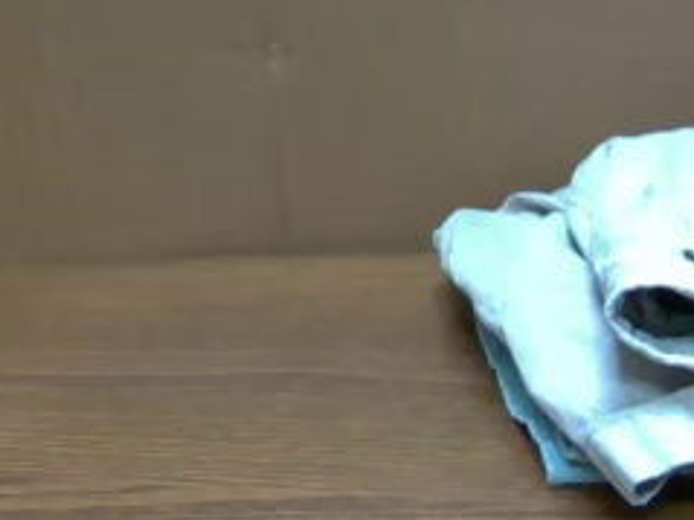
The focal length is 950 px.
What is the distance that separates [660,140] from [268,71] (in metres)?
0.226

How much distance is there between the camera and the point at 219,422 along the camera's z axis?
46.4 cm

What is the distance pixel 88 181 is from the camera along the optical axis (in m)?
0.630

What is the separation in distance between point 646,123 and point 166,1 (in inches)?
11.63

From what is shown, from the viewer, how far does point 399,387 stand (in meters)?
0.490

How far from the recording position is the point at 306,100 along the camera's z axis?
0.599 m

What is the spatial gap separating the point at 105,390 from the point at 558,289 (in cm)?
23.6

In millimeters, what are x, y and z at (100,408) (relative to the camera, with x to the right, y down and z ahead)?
(-130, 78, 482)

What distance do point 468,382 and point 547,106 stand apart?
0.640 ft

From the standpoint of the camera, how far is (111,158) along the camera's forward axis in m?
0.622

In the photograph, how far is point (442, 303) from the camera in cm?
57.5

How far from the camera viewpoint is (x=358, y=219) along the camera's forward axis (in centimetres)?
63.8

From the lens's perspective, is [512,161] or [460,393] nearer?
[460,393]

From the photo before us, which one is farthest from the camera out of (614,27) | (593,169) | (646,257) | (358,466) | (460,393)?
(614,27)

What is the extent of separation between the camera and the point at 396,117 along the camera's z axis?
23.73 inches

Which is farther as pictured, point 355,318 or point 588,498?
point 355,318

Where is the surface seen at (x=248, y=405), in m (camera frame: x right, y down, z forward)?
(-0.051, 0.074, 0.478)

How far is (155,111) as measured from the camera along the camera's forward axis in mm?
605

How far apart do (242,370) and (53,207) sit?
0.219m

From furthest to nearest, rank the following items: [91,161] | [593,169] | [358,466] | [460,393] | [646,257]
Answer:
1. [91,161]
2. [593,169]
3. [460,393]
4. [358,466]
5. [646,257]

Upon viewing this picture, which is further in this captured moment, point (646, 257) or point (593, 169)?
point (593, 169)

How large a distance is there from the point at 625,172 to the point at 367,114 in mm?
171

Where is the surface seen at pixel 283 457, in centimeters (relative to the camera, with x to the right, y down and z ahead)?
(-3.1, 9.1, 43.7)
